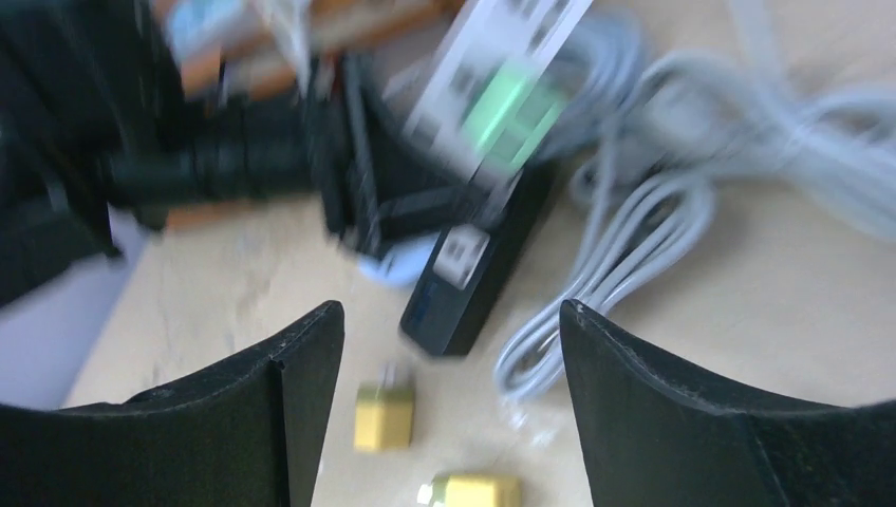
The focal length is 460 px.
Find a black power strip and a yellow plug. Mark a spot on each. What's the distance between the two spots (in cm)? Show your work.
Black power strip: pixel (474, 258), depth: about 31.6 cm
Yellow plug: pixel (384, 406), depth: about 32.7 cm
Gap across the image: about 12.4 cm
Depth gap = 32.7 - 31.6 = 1.1 cm
Distance = sqrt(gap across the image^2 + depth gap^2) = sqrt(12.4^2 + 1.1^2) = 12.4 cm
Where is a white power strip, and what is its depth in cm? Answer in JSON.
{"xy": [505, 31], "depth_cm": 23.2}
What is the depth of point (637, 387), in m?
0.085
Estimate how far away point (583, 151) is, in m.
0.339
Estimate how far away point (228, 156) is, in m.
0.221
